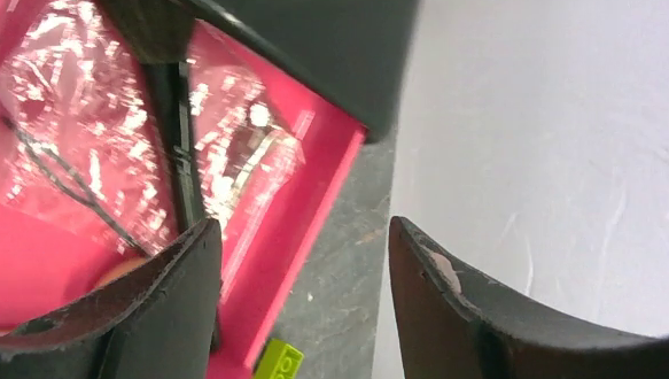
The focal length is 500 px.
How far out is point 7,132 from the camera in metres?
0.15

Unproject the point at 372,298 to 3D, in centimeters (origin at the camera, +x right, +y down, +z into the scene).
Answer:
(4.6, 13.3, 62.3)

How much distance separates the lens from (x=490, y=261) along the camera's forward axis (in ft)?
1.97

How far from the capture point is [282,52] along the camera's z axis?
166mm

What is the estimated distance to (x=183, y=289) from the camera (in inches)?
3.97

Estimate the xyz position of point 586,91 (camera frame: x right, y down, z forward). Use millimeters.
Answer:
(271, -106, 541)

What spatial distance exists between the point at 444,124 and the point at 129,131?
496 millimetres

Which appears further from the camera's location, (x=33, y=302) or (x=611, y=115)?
(x=611, y=115)

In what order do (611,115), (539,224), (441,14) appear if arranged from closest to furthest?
(611,115), (539,224), (441,14)

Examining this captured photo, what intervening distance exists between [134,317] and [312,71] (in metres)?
0.12

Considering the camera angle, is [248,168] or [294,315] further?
[294,315]

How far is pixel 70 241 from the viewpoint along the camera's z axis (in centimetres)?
18.7

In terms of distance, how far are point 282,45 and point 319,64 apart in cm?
2.1

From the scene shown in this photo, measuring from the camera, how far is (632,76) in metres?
0.52

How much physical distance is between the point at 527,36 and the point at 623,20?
0.10 m

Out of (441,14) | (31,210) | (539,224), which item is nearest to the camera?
(31,210)

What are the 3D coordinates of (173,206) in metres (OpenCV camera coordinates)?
(-0.070, 0.007, 0.213)

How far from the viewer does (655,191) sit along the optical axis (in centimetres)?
50.8

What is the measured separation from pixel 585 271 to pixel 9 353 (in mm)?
586

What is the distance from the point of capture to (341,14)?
0.19 m

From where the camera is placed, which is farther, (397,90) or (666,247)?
(666,247)

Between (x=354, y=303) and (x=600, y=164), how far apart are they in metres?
0.31

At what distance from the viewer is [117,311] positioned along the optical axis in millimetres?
80
